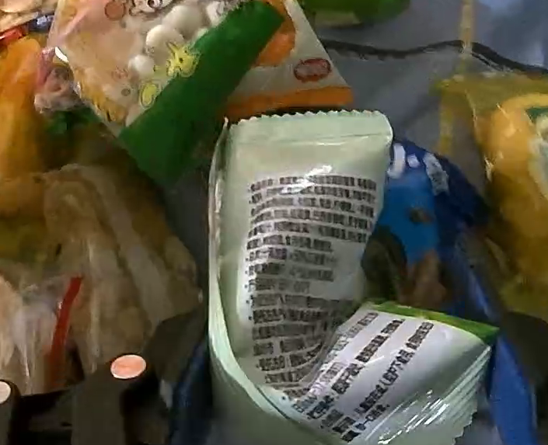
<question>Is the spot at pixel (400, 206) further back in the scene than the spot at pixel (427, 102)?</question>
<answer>Nope.</answer>
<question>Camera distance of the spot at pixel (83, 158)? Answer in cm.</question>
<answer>16.3 cm.</answer>
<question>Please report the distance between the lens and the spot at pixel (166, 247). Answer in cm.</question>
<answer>15.4 cm.</answer>
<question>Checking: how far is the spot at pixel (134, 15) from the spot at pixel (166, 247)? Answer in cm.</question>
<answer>7.8 cm.</answer>
